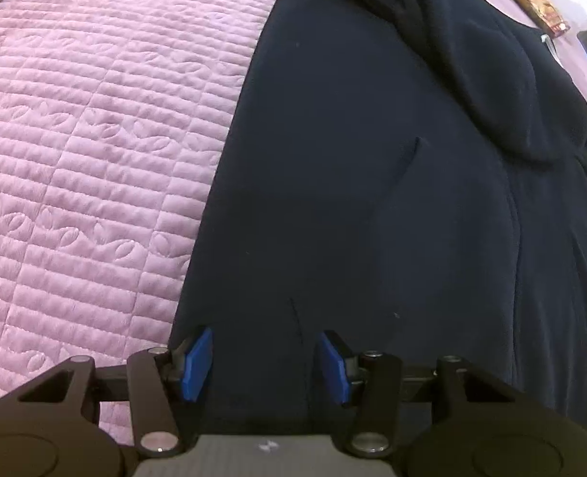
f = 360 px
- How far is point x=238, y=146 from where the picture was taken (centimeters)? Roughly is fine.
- 18 cm.
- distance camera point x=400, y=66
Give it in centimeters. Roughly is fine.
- 26 cm.
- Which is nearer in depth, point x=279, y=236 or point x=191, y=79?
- Point x=279, y=236.
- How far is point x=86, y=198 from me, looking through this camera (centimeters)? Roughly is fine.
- 17 cm.
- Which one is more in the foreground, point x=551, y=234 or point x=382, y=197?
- Point x=382, y=197.
